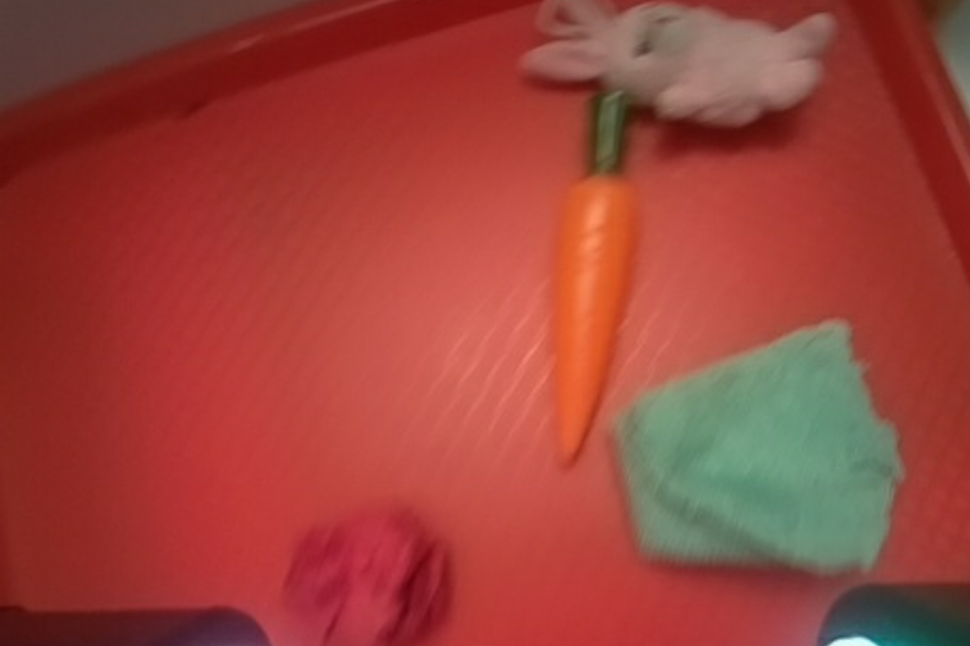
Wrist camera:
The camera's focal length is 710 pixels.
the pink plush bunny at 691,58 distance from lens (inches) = 10
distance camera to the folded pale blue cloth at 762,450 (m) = 0.23
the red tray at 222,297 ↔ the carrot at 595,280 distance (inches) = 6
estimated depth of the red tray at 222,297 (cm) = 27
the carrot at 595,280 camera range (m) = 0.24
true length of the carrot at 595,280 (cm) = 13
